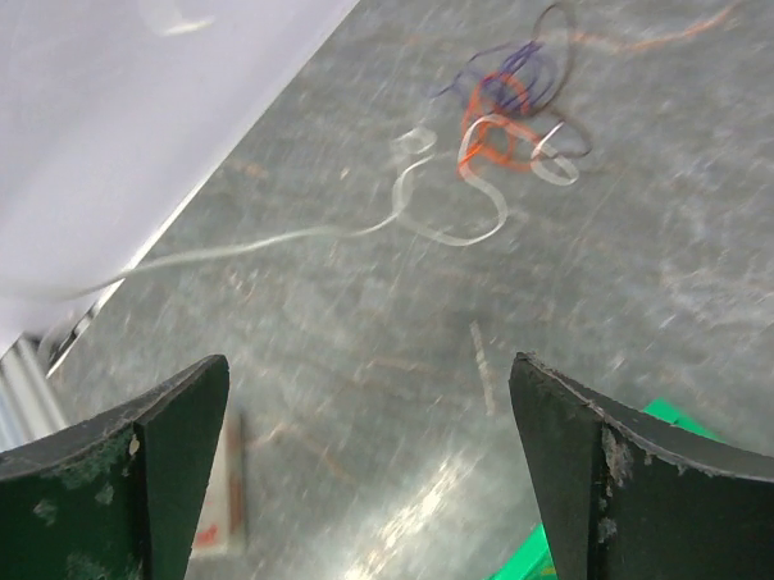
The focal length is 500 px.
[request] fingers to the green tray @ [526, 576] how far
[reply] 6in
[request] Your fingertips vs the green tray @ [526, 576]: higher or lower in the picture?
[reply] higher
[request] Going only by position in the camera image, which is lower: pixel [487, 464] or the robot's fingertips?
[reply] pixel [487, 464]
